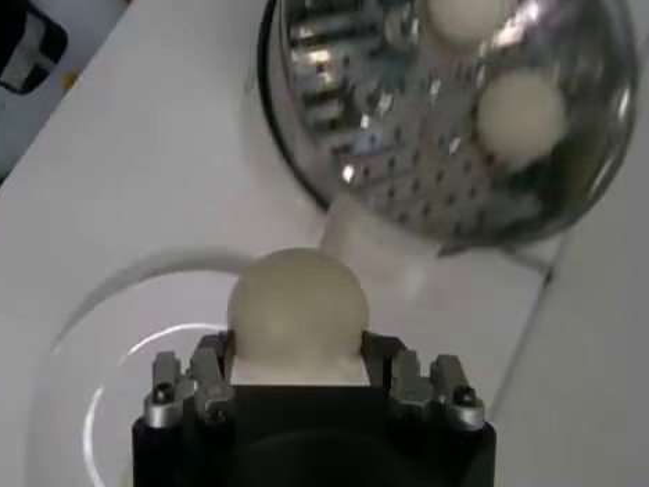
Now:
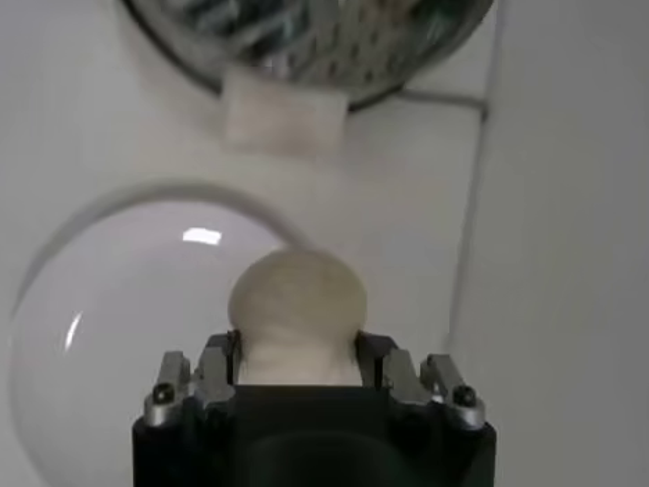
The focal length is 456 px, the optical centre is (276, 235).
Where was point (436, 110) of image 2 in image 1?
[502, 260]
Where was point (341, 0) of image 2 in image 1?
[451, 152]
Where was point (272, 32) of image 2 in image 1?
[382, 163]
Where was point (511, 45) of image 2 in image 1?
[590, 221]
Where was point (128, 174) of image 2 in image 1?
[204, 236]
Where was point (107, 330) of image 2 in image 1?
[136, 378]
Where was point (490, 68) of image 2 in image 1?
[564, 236]
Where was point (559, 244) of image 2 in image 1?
[600, 441]
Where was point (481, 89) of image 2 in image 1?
[551, 253]
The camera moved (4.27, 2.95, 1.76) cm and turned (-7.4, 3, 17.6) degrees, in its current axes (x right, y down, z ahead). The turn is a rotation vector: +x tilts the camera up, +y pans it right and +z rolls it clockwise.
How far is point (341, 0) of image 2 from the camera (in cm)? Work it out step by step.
Same point in image 1: (451, 152)
Lens distortion: small
Without the rotation = (451, 152) rotated by (7.4, -3, -17.6) degrees = (388, 45)
Shift in x = 388 - 341 = 47 px
Pixels from centre = 388 - 276 = 112 px
Depth = (focal length * move right - pixels from centre * move ahead) / shift = (456 * 4.27 - 112 * 1.76) / 47 = (1947.12 - 197.12) / 47 = 1750 / 47 = 37.2 cm
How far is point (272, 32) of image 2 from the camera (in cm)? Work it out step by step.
Same point in image 1: (382, 163)
Lens distortion: small
Without the rotation = (382, 163) rotated by (7.4, -3, -17.6) degrees = (324, 77)
Shift in x = 324 - 272 = 52 px
Pixels from centre = 324 - 276 = 48 px
Depth = (focal length * move right - pixels from centre * move ahead) / shift = (456 * 4.27 - 48 * 1.76) / 52 = (1947.12 - 84.48) / 52 = 1862.64 / 52 = 35.8 cm
